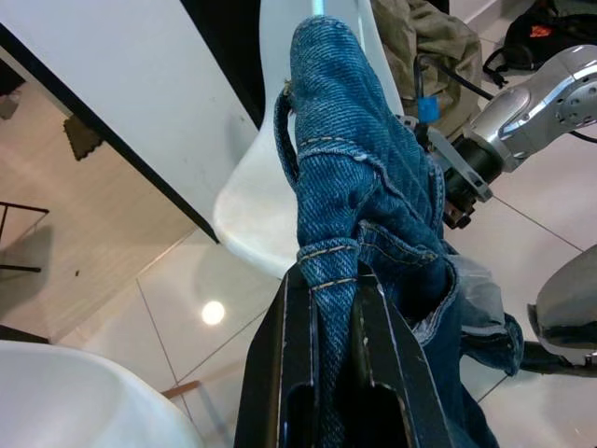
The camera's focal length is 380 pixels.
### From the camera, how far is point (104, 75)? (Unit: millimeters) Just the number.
1013

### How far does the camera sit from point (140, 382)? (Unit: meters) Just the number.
0.780

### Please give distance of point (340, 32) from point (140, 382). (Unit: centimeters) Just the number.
84.8

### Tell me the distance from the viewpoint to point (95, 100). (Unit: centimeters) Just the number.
102.7

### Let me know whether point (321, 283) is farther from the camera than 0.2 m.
No

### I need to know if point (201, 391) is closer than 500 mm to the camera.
No

